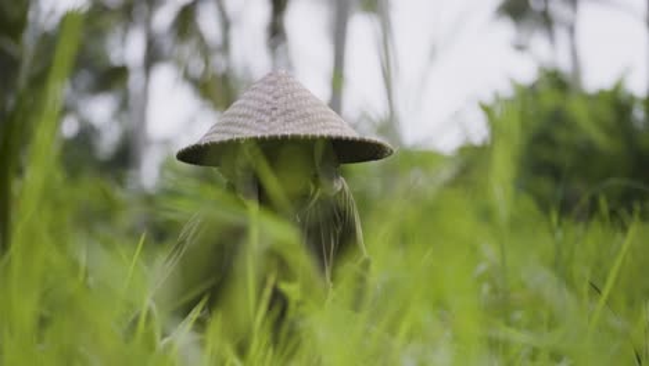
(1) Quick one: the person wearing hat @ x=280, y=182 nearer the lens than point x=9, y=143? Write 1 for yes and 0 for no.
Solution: 0
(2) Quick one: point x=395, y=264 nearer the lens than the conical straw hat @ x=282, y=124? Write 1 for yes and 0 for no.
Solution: 1
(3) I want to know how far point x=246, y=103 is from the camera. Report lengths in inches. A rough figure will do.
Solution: ~92 inches
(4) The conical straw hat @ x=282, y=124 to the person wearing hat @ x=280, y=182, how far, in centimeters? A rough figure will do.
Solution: ~14 centimeters
